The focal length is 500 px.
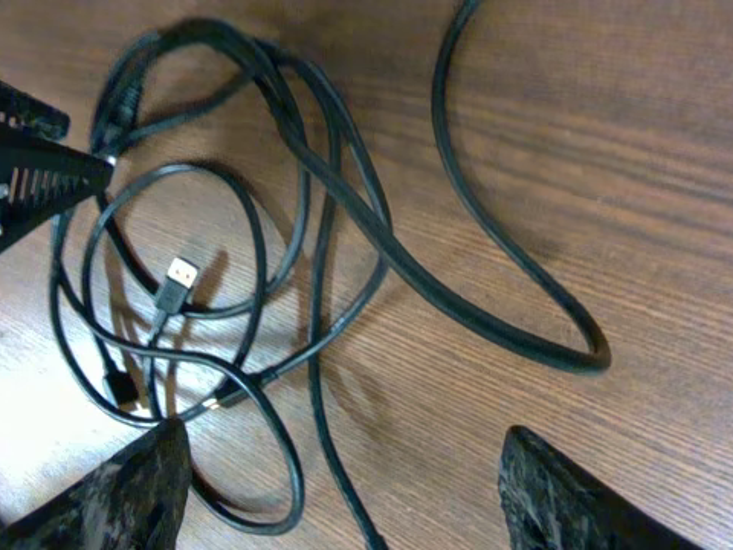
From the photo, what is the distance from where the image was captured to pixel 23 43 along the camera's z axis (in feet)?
1.14

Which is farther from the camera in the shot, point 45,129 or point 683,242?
point 45,129

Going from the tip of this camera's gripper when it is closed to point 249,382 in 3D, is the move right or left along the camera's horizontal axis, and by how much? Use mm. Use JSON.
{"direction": "left", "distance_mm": 54}

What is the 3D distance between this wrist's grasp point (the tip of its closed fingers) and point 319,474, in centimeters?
15.8

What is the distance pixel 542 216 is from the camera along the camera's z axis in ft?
0.65

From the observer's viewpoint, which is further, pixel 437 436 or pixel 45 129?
pixel 45 129

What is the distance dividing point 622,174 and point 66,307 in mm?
328

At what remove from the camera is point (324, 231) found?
239 mm

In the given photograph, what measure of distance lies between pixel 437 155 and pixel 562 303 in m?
0.08

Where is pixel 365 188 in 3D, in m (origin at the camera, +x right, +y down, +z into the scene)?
(-0.001, -0.040, 0.230)

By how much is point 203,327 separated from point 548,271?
18.0 centimetres

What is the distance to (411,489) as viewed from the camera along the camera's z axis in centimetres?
22.0

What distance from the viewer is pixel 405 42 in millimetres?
224

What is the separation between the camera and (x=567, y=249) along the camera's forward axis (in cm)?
19.5

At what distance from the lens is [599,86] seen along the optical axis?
191mm

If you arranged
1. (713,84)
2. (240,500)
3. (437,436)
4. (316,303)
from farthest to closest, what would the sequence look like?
(240,500) > (316,303) > (437,436) > (713,84)

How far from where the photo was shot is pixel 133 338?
0.29m

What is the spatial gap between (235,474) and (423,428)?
11.0cm

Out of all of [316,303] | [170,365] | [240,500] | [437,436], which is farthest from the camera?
[170,365]

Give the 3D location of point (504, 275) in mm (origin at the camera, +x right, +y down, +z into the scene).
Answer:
(56, 0, 204)

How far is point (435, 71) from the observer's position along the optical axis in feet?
0.70

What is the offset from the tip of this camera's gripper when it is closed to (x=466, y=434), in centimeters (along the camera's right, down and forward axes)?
(4.6, 3.3, 11.5)

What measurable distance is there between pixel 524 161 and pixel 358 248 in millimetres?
81

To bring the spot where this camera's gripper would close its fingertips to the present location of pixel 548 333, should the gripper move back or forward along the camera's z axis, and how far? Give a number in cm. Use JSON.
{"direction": "forward", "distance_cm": 10.2}

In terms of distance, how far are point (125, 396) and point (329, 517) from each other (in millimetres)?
143

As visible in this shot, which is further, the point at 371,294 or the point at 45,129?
the point at 45,129

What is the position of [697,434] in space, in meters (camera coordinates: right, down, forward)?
(0.115, 0.056, 0.176)
